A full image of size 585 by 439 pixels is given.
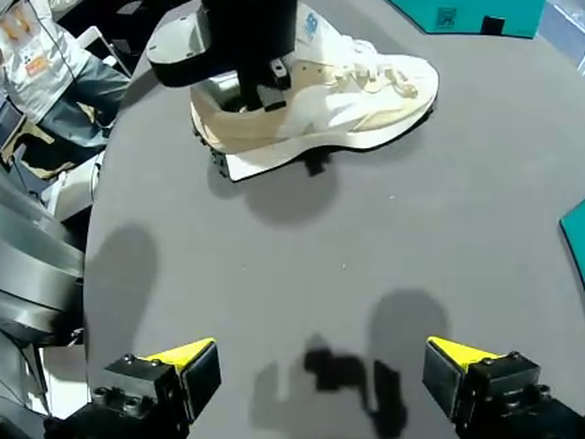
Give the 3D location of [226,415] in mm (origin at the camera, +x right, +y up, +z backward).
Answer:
(-68, -183, -223)

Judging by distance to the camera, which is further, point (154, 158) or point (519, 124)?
point (154, 158)

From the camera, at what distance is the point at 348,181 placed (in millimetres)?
303

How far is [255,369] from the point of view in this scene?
23.9cm

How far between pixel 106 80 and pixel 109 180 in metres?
0.889

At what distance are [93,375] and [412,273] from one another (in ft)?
1.318

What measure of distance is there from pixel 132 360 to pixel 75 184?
1004mm

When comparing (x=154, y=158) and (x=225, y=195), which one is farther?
(x=154, y=158)

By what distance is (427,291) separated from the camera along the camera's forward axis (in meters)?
0.236

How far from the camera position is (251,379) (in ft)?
0.770

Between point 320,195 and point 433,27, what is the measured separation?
0.407 metres

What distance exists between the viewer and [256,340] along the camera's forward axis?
0.251m

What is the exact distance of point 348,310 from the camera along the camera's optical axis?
24.5 centimetres

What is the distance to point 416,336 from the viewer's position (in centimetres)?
22.1

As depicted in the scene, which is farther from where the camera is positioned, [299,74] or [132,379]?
[299,74]

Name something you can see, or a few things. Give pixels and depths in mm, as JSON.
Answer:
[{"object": "shoe", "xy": [329, 91], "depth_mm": 262}]

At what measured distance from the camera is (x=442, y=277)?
23.8 cm

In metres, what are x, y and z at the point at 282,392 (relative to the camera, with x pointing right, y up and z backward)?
(-0.012, -0.153, -0.225)
